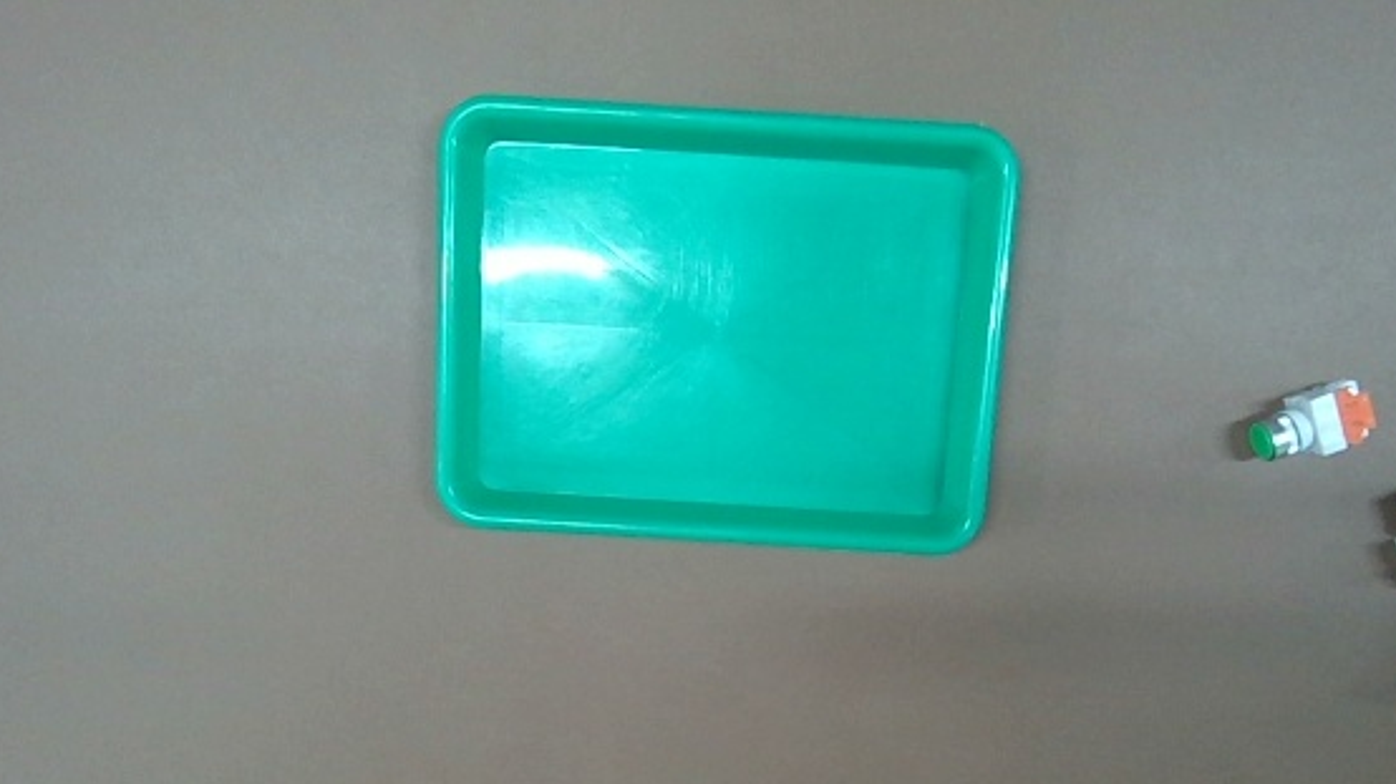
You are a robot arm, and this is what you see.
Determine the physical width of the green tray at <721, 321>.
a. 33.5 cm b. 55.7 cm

a.

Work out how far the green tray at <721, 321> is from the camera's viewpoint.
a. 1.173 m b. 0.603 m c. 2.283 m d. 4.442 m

b.

